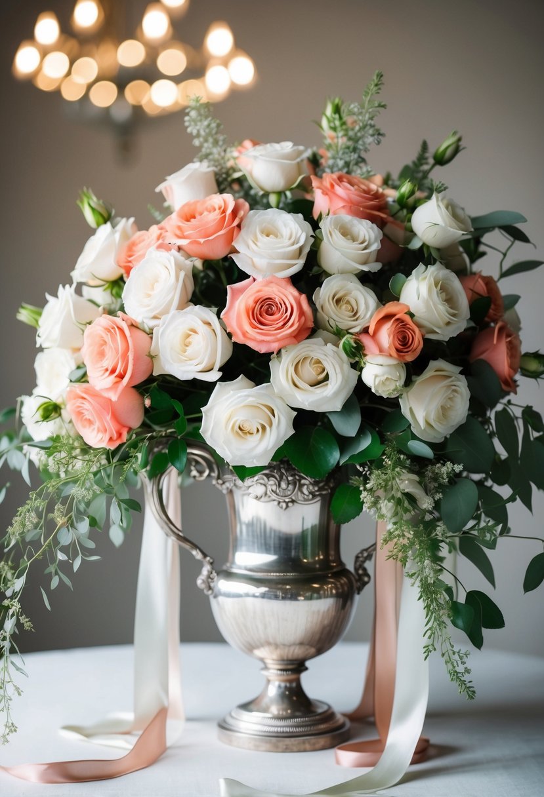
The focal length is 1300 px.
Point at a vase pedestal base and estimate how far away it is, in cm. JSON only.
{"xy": [284, 718], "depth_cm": 120.1}
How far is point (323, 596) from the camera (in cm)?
117.4
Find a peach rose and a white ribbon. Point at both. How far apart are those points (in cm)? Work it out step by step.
Peach rose: at (267, 313), depth ≈ 109.2 cm
White ribbon: at (151, 638), depth ≈ 126.3 cm
Offset in the image plane ≈ 32.5 cm
Depth offset = 126.3 − 109.2 = 17.1 cm
Straight-line distance = √(offset in the image plane² + depth offset²) = √(32.5² + 17.1²) = 36.7 cm
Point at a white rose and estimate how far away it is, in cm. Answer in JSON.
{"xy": [245, 421], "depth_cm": 108.3}
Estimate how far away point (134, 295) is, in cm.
113.0
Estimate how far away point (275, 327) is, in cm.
108.0
